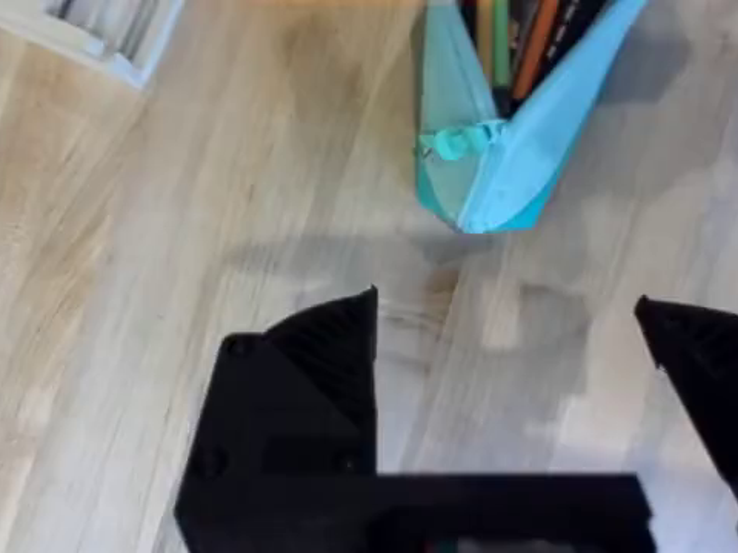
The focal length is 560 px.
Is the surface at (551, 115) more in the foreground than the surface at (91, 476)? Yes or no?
Yes.
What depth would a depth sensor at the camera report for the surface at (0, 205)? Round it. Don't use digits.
Thirty-eight centimetres.
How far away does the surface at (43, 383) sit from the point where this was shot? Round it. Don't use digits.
Thirty-seven centimetres.
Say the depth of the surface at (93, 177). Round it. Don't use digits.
Thirty-eight centimetres.
